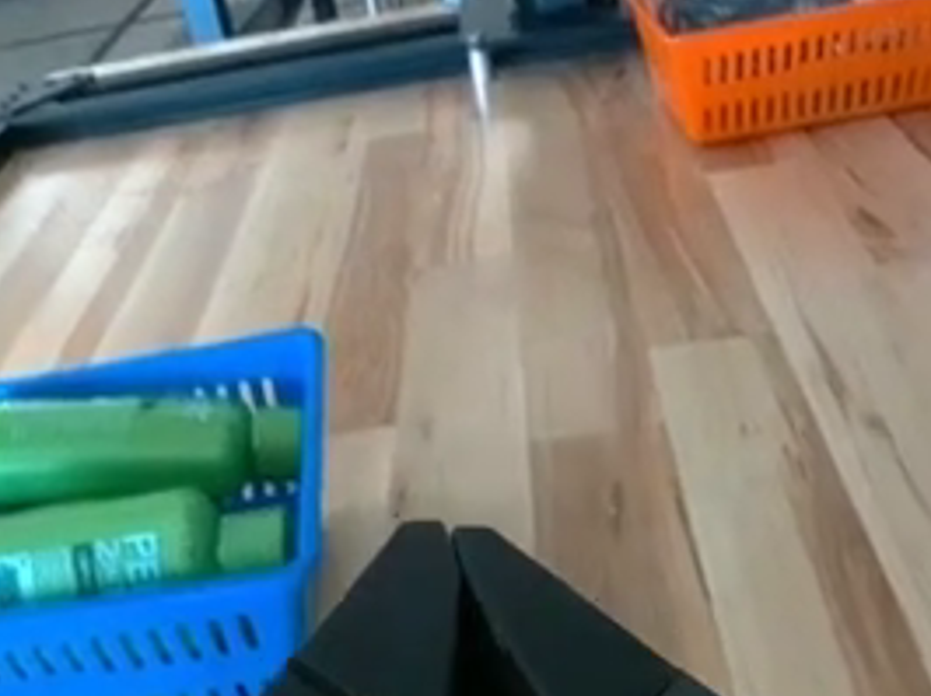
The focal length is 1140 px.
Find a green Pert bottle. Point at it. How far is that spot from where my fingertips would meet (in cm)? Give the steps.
Where the fingertips would meet: pixel (456, 599), depth ≈ 11.0 cm
Green Pert bottle: pixel (75, 550), depth ≈ 27.6 cm
Forward = object depth − fingertip depth = 27.6 − 11.0 = 16.6 cm
Right of the fingertips ≈ -7.7 cm
Down from the fingertips ≈ 1.7 cm
Distance = √(forward² + right² + down²) = √(16.6² + (-7.7)² + 1.7²) = 18.4 cm
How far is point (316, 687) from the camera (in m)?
0.071
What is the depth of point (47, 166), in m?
0.734
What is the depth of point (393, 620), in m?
0.083
